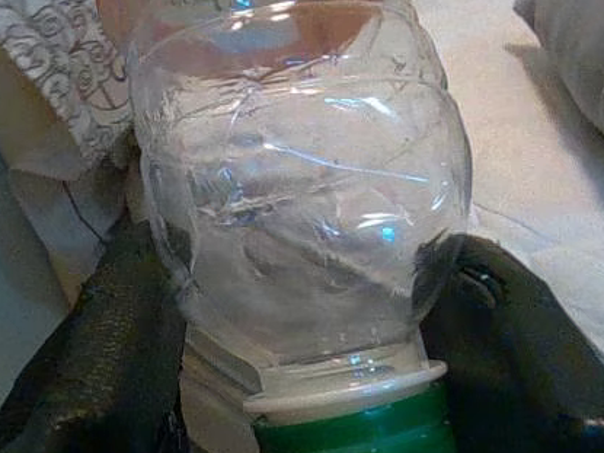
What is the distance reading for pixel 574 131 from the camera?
437 millimetres

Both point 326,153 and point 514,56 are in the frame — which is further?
point 514,56

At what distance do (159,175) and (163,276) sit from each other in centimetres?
1.3

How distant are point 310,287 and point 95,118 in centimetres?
46.6

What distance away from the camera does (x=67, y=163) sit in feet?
1.609

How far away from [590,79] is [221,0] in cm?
37.8

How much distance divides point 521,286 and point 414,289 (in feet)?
0.042

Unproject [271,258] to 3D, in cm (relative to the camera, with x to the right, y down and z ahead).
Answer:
(-0.4, 0.4, 7.5)

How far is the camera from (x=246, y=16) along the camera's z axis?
0.080m

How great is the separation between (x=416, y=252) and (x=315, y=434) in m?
0.026

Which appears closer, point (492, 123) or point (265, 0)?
point (265, 0)

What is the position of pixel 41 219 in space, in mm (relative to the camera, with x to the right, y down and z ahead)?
(-257, -7, 567)

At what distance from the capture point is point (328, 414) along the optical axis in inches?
2.76

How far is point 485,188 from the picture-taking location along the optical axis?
42.7cm

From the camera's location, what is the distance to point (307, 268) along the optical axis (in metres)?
0.075

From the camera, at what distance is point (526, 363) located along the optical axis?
66 mm

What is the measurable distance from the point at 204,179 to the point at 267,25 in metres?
0.023

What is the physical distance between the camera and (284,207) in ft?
0.244

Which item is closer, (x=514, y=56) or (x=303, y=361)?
(x=303, y=361)

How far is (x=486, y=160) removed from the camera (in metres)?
0.441

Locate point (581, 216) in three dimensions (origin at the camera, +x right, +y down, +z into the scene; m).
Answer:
(0.180, -0.007, 0.397)
